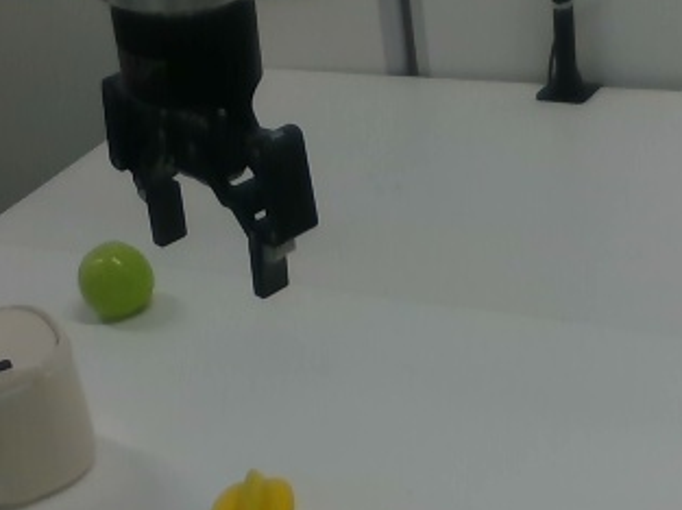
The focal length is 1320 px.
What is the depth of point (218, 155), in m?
0.711
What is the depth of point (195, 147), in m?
0.708
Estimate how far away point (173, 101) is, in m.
0.682
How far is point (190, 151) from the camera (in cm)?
71.3
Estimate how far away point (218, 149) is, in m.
0.708
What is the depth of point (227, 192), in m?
0.712
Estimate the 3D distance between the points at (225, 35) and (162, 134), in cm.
7.8
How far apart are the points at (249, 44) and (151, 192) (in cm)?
13.4
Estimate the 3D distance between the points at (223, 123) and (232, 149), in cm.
1.5
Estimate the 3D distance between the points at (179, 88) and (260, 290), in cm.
12.5
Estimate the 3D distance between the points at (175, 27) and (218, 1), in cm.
2.6
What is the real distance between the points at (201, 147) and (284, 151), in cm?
5.1
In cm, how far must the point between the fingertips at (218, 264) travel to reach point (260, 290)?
5.0
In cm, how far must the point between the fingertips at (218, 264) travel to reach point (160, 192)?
5.6
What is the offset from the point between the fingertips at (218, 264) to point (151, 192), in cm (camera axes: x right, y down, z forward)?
-4.0, -4.3, 0.2
